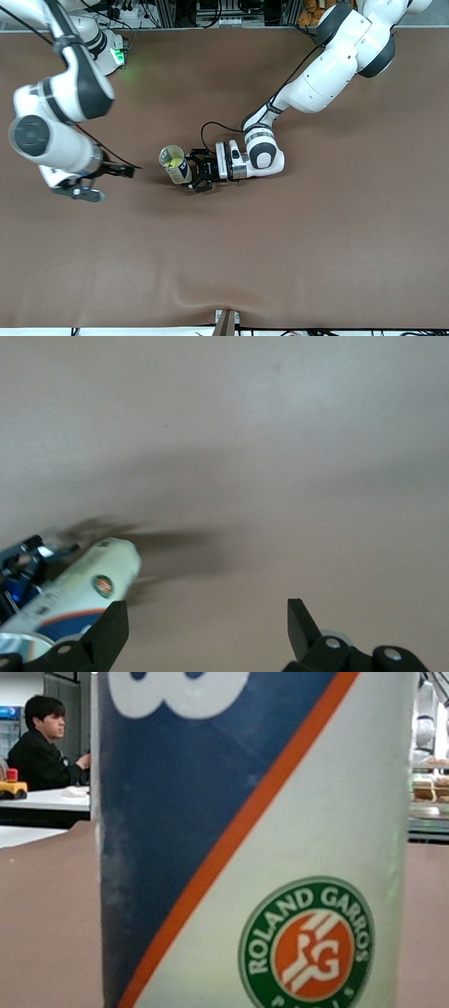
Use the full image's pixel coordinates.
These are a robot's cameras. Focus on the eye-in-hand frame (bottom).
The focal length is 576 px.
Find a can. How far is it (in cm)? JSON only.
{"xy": [255, 834], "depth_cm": 10.4}
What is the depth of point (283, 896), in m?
0.106
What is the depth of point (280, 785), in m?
0.102
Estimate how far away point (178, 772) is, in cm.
10.4
